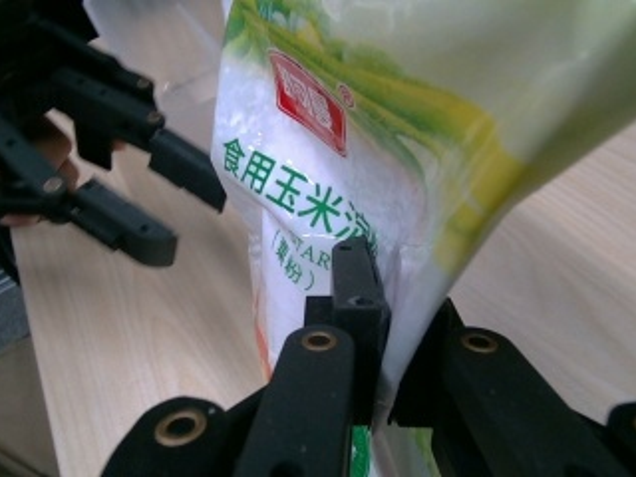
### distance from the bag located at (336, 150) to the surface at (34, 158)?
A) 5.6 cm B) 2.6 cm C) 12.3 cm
C

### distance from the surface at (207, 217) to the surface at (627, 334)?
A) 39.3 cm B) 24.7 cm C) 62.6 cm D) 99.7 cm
B

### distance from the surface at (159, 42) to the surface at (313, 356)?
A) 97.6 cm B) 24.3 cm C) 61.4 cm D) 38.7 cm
D

